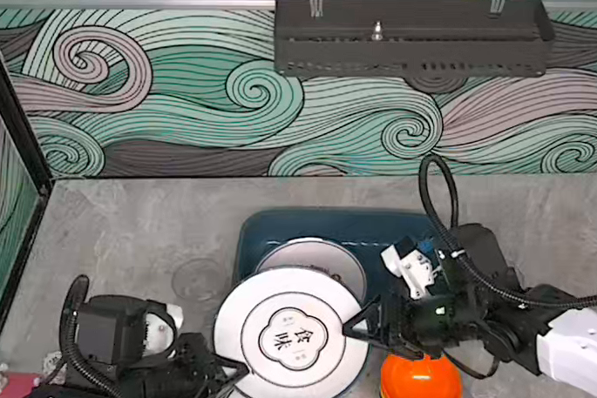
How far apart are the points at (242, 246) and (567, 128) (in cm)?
66.2
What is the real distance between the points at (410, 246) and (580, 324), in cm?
25.2
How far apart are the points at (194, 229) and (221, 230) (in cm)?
5.2
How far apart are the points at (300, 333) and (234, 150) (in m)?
0.535
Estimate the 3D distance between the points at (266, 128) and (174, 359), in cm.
60.6
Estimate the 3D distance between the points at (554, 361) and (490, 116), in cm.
70.3
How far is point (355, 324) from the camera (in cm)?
79.4
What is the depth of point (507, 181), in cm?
126.2
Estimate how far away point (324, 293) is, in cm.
83.7
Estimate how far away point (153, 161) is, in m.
1.248
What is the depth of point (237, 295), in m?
0.822
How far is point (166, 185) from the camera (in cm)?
124.9
